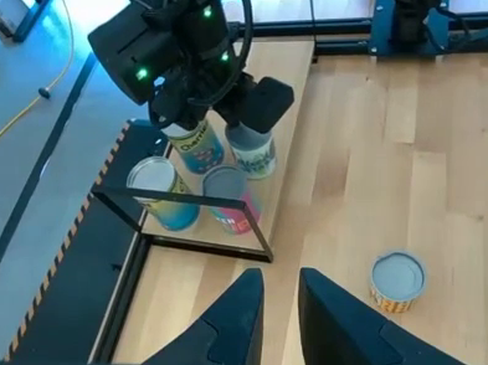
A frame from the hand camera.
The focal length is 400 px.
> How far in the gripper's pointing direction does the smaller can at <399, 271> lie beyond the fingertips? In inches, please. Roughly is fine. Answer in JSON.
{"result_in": 13}
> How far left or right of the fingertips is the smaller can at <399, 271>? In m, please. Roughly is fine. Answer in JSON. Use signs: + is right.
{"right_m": 0.18}
